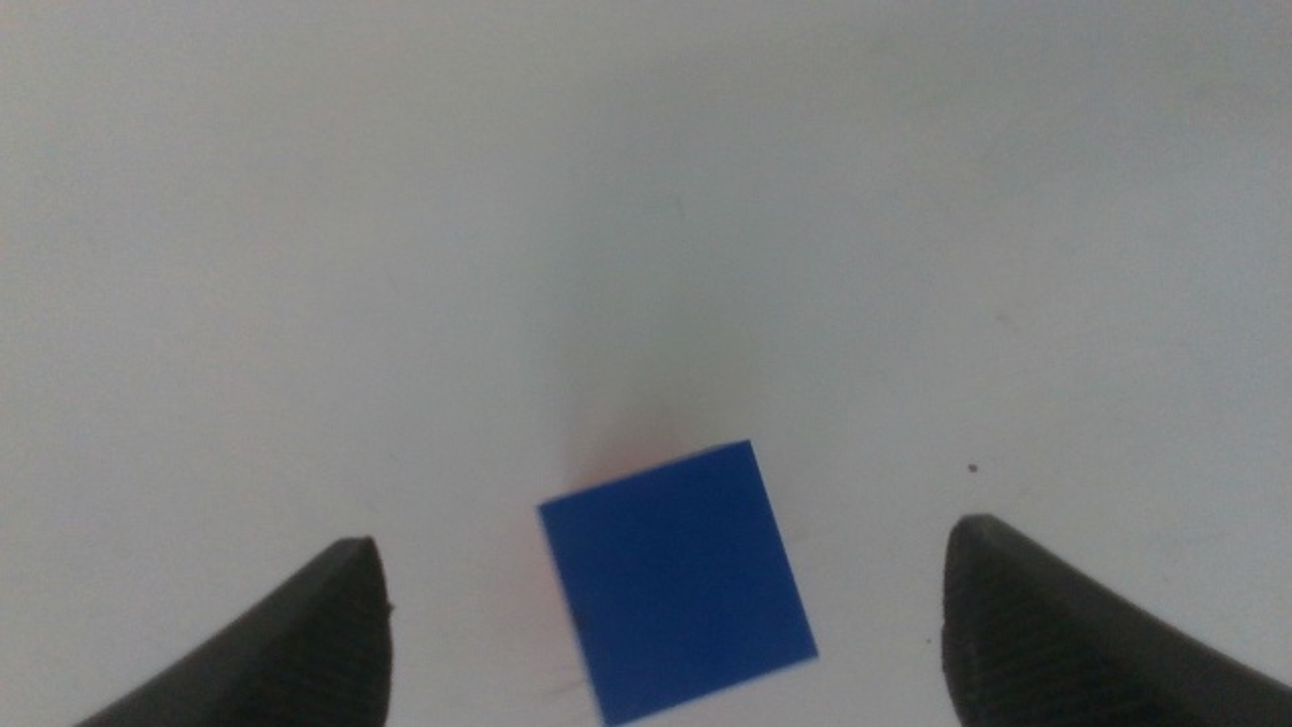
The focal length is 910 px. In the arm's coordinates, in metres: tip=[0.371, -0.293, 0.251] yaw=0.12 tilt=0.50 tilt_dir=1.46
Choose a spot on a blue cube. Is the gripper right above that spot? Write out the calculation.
Blue cube: pixel (679, 578)
Where the gripper would land: (590, 526)
Gap right in the picture ≈ 0.018 m
Gap up in the picture ≈ -0.010 m
Picture right, in the arm's axes = (cos(yaw), sin(yaw)) = (cos(0.12), sin(0.12)) = (0.993, 0.120)
Picture up, in the arm's axes = (-sin(yaw), cos(yaw)) = (-0.120, 0.993)
Move = gap right × picture right + gap up × picture up = 0.018 × (0.993, 0.120) + (-0.010) × (-0.120, 0.993) = (0.019, -0.008) m
Target = tip + move = (0.371, -0.293) + (0.019, -0.008) = (0.390, -0.301) m
Length of the move = √(0.019² + (-0.008)²) = 0.021 m
Lined up (within 0.02 m)? 0.021 ≥ 0.02, so no
